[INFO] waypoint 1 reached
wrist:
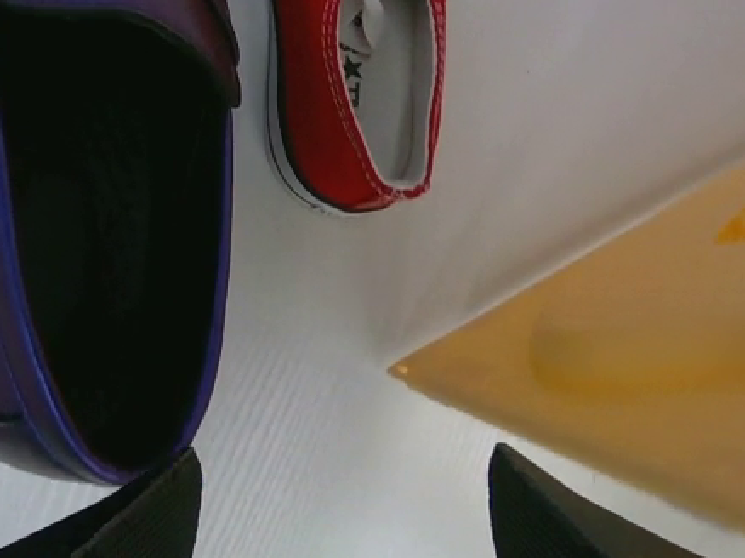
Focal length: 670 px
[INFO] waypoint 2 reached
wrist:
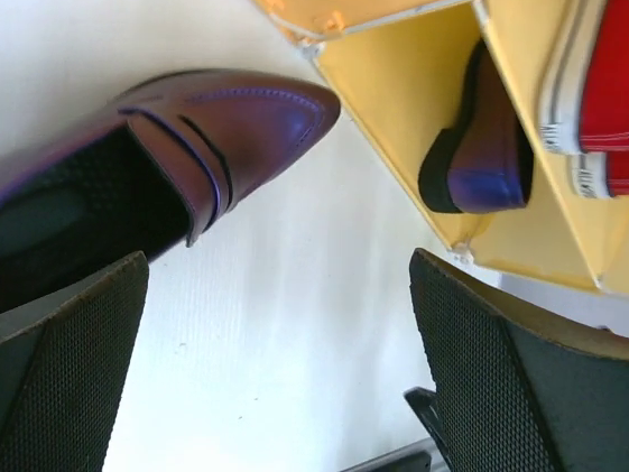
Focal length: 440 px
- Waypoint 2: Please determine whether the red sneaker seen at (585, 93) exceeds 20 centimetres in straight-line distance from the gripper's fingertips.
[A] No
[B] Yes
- [B]
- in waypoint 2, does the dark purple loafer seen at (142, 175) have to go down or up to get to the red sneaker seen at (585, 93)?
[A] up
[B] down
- [A]
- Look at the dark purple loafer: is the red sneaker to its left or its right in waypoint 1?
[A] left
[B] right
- [B]
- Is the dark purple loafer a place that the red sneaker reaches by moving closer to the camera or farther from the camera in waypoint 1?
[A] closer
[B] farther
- [A]
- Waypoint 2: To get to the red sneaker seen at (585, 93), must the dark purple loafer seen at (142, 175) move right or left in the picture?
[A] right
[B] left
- [A]
